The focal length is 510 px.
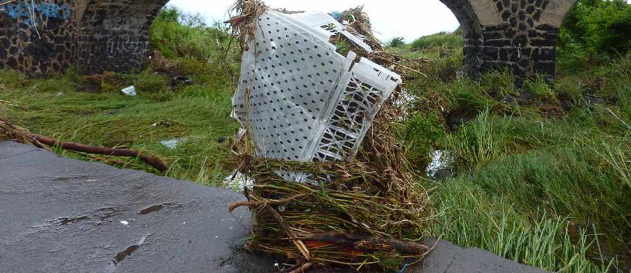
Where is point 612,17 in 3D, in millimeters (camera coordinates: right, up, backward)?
(5477, 2190, -9422)

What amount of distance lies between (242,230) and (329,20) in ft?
2.97

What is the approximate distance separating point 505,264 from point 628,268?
5.90 feet

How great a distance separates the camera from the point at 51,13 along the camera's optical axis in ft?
32.4

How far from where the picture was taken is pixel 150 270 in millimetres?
1722

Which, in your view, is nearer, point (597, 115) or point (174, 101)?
point (597, 115)

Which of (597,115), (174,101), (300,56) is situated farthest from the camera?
(174,101)

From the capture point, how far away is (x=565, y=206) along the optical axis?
12.2 ft

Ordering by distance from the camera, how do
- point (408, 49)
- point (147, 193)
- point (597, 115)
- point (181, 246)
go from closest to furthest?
point (181, 246), point (147, 193), point (597, 115), point (408, 49)

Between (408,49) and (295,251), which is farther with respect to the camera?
(408,49)

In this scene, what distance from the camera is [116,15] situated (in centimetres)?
1062

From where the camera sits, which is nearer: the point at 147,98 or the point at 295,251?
the point at 295,251

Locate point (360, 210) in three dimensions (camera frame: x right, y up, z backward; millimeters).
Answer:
(139, -225, -1561)

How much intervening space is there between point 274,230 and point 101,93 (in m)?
9.05

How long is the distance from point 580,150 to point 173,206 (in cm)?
381

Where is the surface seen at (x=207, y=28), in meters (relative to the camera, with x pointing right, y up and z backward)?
(-3.18, 3.18, -15.00)

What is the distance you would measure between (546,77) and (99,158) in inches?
310

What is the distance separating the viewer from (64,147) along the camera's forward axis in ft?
11.1

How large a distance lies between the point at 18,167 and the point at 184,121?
3794 mm

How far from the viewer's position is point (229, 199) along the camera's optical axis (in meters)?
2.35

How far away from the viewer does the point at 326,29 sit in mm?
1586

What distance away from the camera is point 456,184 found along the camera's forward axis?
13.5ft

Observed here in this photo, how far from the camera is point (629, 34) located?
30.4 ft
